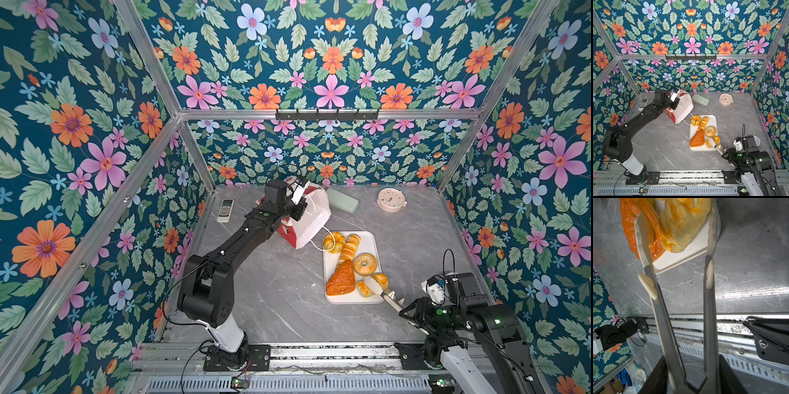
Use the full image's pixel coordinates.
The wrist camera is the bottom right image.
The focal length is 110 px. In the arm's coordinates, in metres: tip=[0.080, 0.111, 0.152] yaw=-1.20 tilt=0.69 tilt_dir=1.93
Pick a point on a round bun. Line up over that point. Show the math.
Round bun: at (680, 222)
Spot straight below the gripper: (744, 295)
Error right in the image ≈ -0.088 m
Error up in the image ≈ 0.101 m
Image right, in the arm's axes = (cos(yaw), sin(yaw)) = (cos(-1.20), sin(-1.20)) = (0.362, -0.932)
Image up, in the arm's axes = (-sin(yaw), cos(yaw)) = (0.932, 0.362)
Move = error right * image right + error up * image up = -0.088 * (0.362, -0.932) + 0.101 * (0.932, 0.362) = (0.062, 0.119) m
Target = tip + move = (0.080, 0.111) + (0.062, 0.119) = (0.142, 0.230) m
Distance to move = sqrt(0.062^2 + 0.119^2) = 0.134 m
Lined up to begin with (within 0.02 m)? 0.134 >= 0.02, so no
